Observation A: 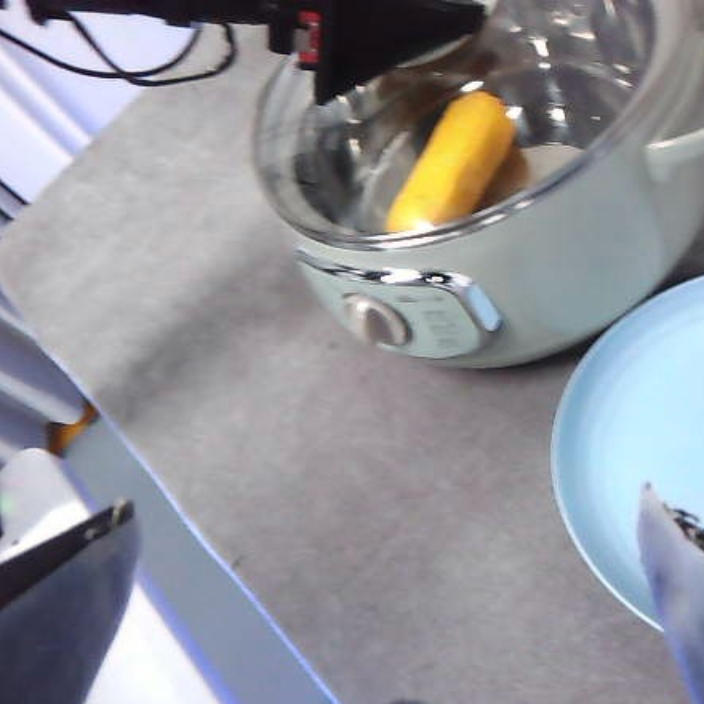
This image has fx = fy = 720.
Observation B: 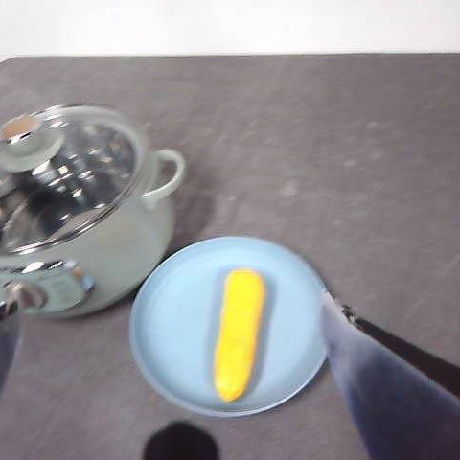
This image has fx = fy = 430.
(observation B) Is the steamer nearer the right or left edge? left
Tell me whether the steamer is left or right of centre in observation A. right
